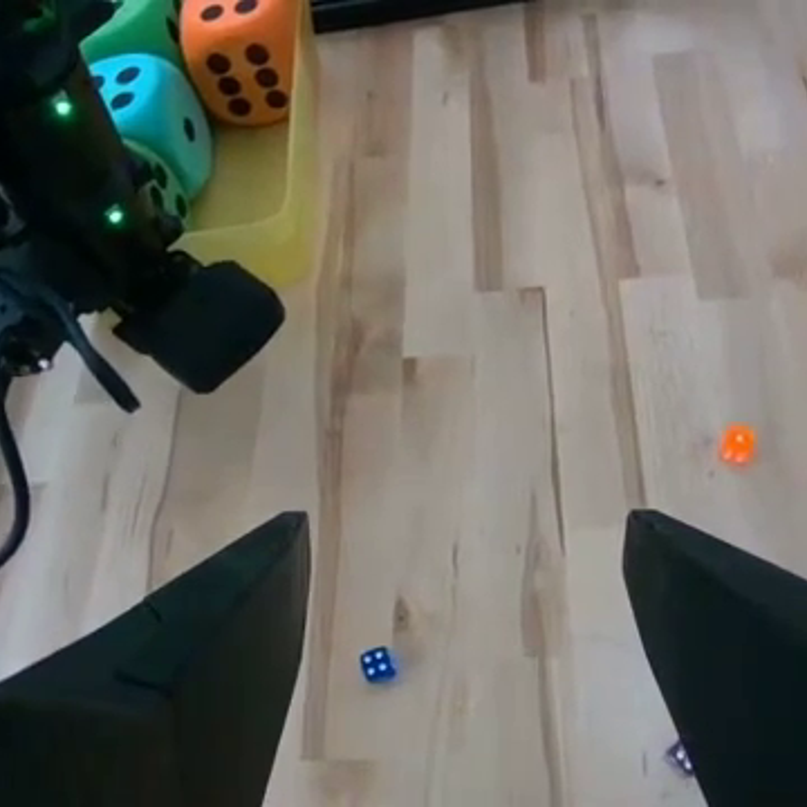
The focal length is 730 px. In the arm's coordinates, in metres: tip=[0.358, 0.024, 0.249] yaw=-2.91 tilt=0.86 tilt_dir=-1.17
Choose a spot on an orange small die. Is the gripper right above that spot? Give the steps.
Orange small die: at (740, 440)
Going straight down, the gripper lands at: (536, 717)
Gap right in the picture ≈ 0.114 m
Gap up in the picture ≈ 0.128 m
Picture right, in the arm's axes = (cos(yaw), sin(yaw)) = (cos(-2.91), sin(-2.91)) = (-0.973, -0.230)
Picture up, in the arm's axes = (-sin(yaw), cos(yaw)) = (0.230, -0.973)
Move = gap right · picture right + gap up · picture up = 0.114 · (-0.973, -0.230) + 0.128 · (0.230, -0.973) = (-0.081, -0.151) m
New position = tip + move = (0.358, 0.024) + (-0.081, -0.151) = (0.277, -0.127) m
Distance to move = √((-0.081)² + (-0.151)²) = 0.171 m
Lined up (within 0.02 m)? 0.171 ≥ 0.02, so no
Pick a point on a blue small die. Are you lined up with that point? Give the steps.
Blue small die: at (377, 662)
Going straight down, the gripper lands at: (536, 717)
Gap right in the picture ≈ -0.073 m
Gap up in the picture ≈ 0.025 m
Picture right, in the arm's axes = (cos(yaw), sin(yaw)) = (cos(-2.91), sin(-2.91)) = (-0.973, -0.230)
Picture up, in the arm's axes = (-sin(yaw), cos(yaw)) = (0.230, -0.973)
Move = gap right · picture right + gap up · picture up = -0.073 · (-0.973, -0.230) + 0.025 · (0.230, -0.973) = (0.077, -0.008) m
New position = tip + move = (0.358, 0.024) + (0.077, -0.008) = (0.435, 0.016) m
Distance to move = √(0.077² + (-0.008)²) = 0.077 m
Lined up (within 0.02 m)? 0.077 ≥ 0.02, so no
